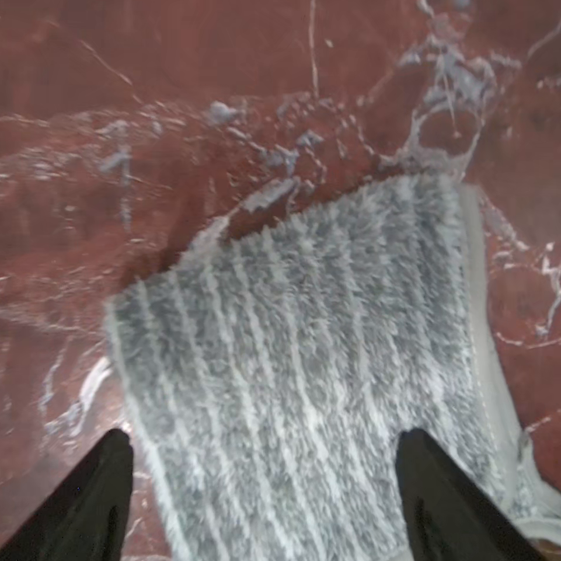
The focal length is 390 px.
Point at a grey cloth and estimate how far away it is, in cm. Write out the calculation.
Pixel: (296, 352)
Endpoints: (148, 469), (498, 357)
Span in the image = √((498 - 148)² + (469 - 357)²) = 367 px
Physical span ≈ 12.7 cm
Depth = focal length × physical span / span in the image = 390 × 12.7 / 367 = 13.5 cm
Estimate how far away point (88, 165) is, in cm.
14.3
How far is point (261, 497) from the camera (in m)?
0.137
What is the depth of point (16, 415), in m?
0.155
